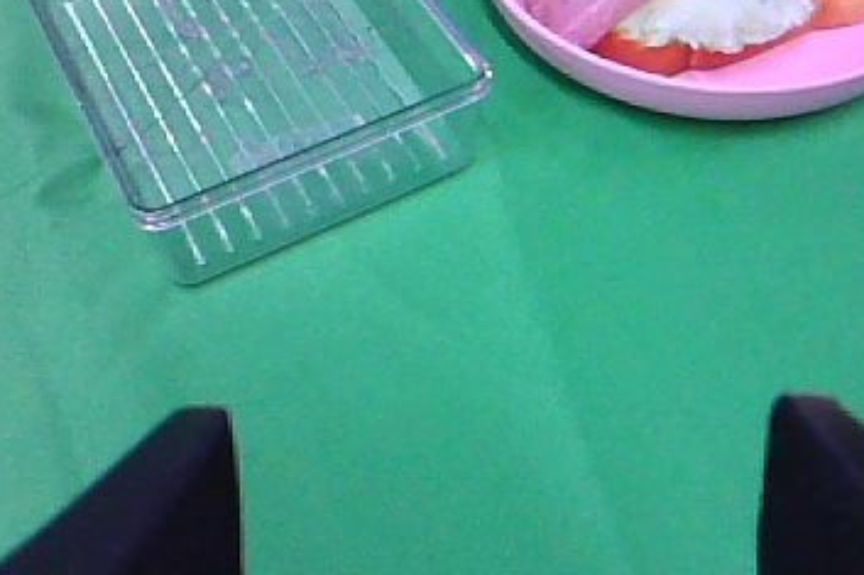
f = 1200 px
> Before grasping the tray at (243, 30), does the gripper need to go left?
yes
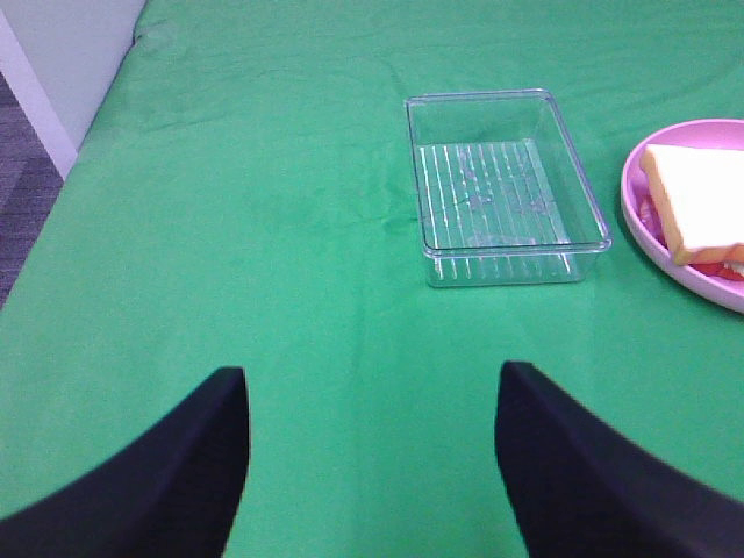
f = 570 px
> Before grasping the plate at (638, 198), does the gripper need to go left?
no
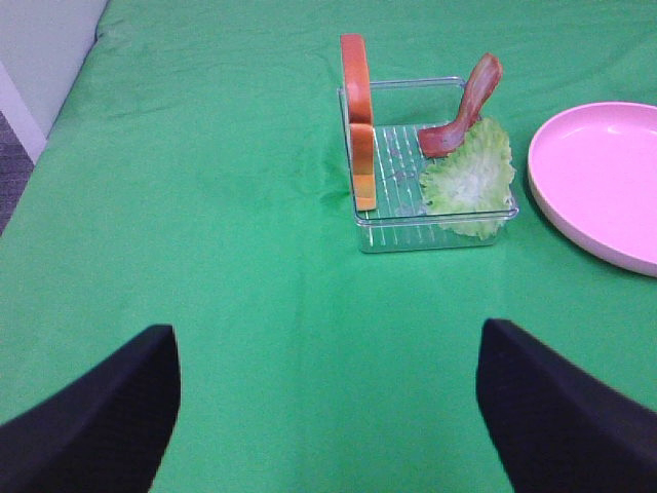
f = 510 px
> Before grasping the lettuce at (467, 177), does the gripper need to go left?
no
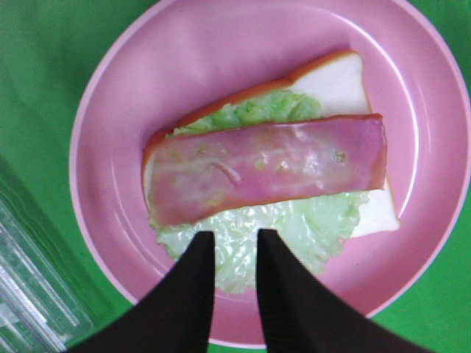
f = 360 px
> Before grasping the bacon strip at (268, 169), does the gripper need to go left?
no
